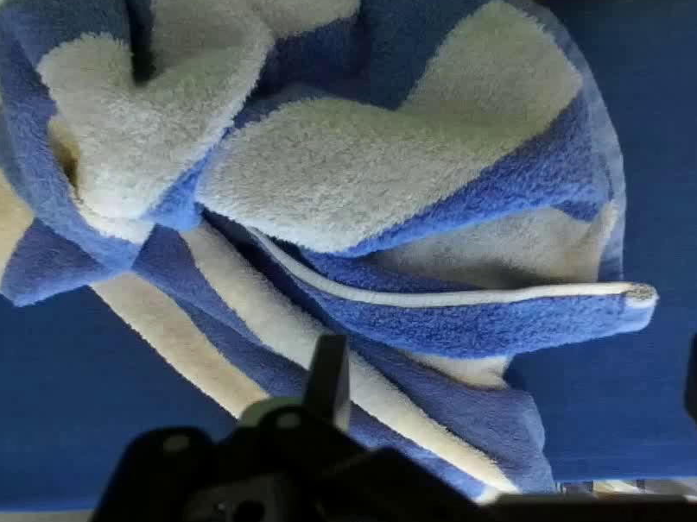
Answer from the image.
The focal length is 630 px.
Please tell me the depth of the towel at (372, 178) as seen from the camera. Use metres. 0.271 metres
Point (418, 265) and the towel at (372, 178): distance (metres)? 0.065 metres
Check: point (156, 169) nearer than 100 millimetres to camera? no
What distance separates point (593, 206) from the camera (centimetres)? 31.6 centimetres
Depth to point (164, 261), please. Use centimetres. 34.0 centimetres
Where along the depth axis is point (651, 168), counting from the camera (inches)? 13.4 inches
